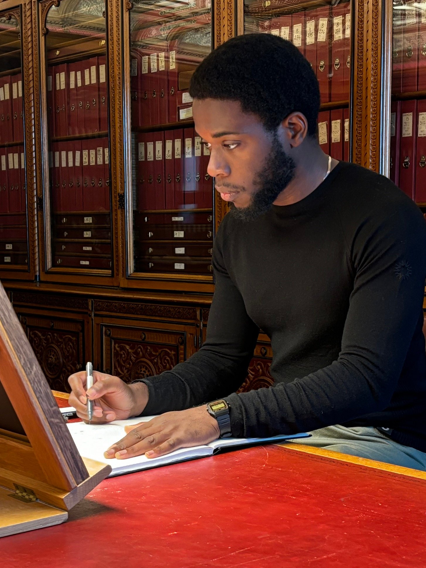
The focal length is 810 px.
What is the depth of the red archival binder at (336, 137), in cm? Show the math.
Endpoints: (336, 109), (336, 159)
True size ~ 18.4 cm
Apparent size = 159 - 109 = 50 px
Depth = focal length * true size / apparent size = 810 * 18.4 / 50 = 298.1 cm
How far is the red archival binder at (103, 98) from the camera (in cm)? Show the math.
Endpoints: (102, 55), (103, 131)
True size ~ 35.8 cm
Apparent size = sqrt((103 - 102)**2 + (131 - 55)**2) = 76 px
Depth = focal length * true size / apparent size = 810 * 35.8 / 76 = 381.6 cm
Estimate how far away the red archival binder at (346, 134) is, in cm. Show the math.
Endpoints: (346, 107), (346, 161)
True size ~ 19.6 cm
Apparent size = 161 - 107 = 54 px
Depth = focal length * true size / apparent size = 810 * 19.6 / 54 = 294.0 cm
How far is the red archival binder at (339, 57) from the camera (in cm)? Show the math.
Endpoints: (341, 3), (341, 100)
True size ~ 35.3 cm
Apparent size = 100 - 3 = 97 px
Depth = focal length * true size / apparent size = 810 * 35.3 / 97 = 294.8 cm
